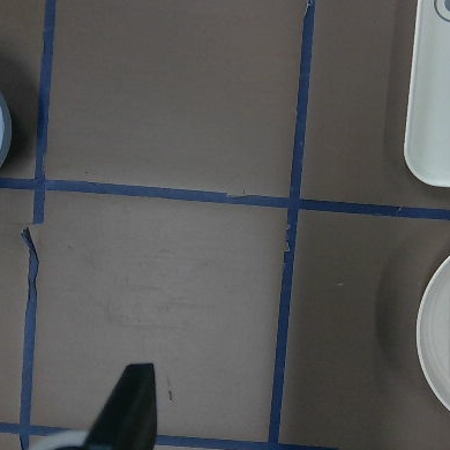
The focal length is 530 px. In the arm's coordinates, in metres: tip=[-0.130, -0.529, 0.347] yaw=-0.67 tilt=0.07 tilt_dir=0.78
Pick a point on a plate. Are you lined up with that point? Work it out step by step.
Plate: at (443, 322)
Going straight down, the gripper lands at: (283, 232)
Gap right in the image: about 0.150 m
Gap up in the image: about -0.085 m
Image right, in the arm's axes = (cos(yaw), sin(yaw)) = (cos(-0.67), sin(-0.67)) = (0.784, -0.621)
Image up, in the arm's axes = (-sin(yaw), cos(yaw)) = (0.621, 0.784)
Move = gap right * image right + gap up * image up = 0.150 * (0.784, -0.621) + (-0.085) * (0.621, 0.784) = (0.065, -0.160) m
Goal = tip + move = (-0.130, -0.529) + (0.065, -0.160) = (-0.065, -0.689) m
Distance to move = sqrt(0.065^2 + (-0.160)^2) = 0.173 m
Lined up (within 0.02 m)? 0.173 >= 0.02, so no
